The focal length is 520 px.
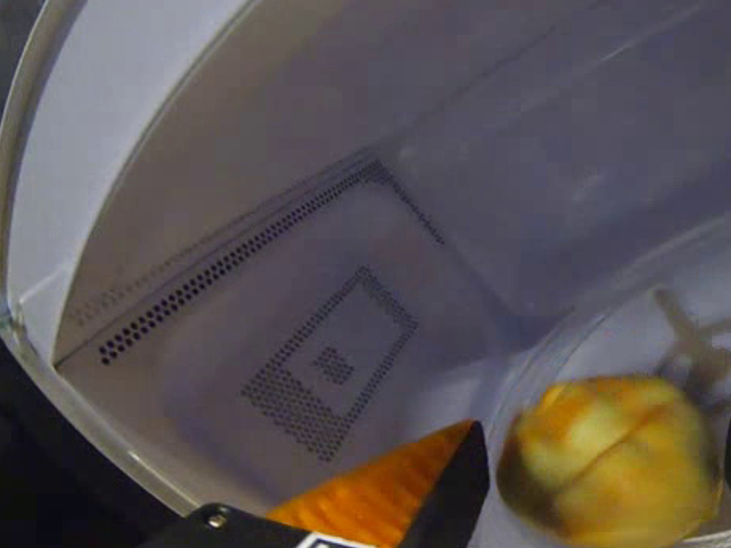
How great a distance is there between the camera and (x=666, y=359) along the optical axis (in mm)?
203

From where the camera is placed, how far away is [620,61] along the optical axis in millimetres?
223

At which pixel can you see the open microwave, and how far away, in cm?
[598, 105], 24.2 cm

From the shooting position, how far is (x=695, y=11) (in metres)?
0.190

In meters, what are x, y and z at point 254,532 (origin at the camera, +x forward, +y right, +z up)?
(0.085, -0.027, -0.053)

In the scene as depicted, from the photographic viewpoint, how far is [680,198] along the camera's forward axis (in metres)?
0.252

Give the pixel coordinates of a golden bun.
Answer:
[610,467]

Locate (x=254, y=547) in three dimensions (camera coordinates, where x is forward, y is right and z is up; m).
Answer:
(0.081, -0.027, -0.054)

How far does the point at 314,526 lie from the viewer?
9.6 cm

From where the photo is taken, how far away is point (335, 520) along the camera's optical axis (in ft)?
0.325

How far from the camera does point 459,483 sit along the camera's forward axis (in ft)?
0.401

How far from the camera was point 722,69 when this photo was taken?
202 mm
